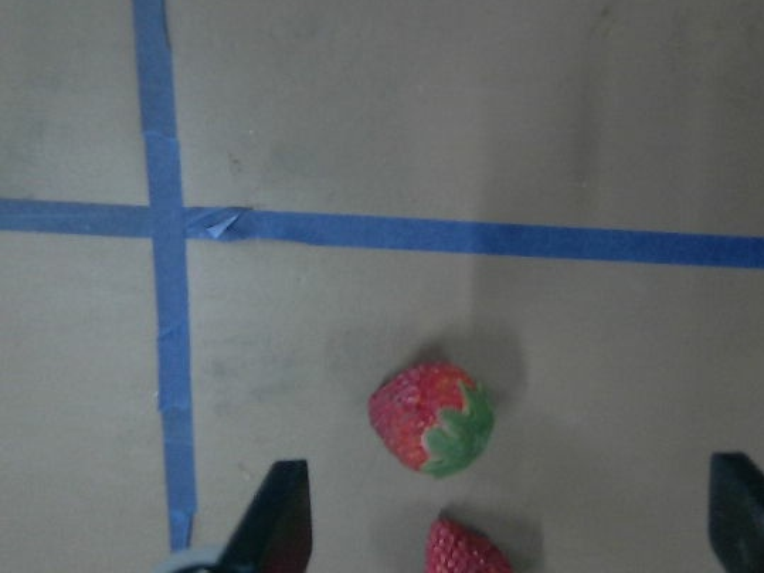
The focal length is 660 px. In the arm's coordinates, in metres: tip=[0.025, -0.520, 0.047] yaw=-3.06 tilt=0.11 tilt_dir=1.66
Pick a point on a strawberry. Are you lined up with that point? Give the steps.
Strawberry: pixel (433, 417)
Spot straight below the gripper: (498, 407)
Gap right in the image ≈ -0.018 m
Gap up in the image ≈ 0.002 m
Image right, in the arm's axes = (cos(yaw), sin(yaw)) = (cos(-3.06), sin(-3.06)) = (-0.997, -0.082)
Image up, in the arm's axes = (-sin(yaw), cos(yaw)) = (0.082, -0.997)
Move = gap right × image right + gap up × image up = -0.018 × (-0.997, -0.082) + 0.002 × (0.082, -0.997) = (0.018, -0.001) m
Target = tip + move = (0.025, -0.520) + (0.018, -0.001) = (0.043, -0.521) m
Distance to move = √(0.018² + (-0.001)²) = 0.018 m
Lined up (within 0.02 m)? 0.018 < 0.02, so yes
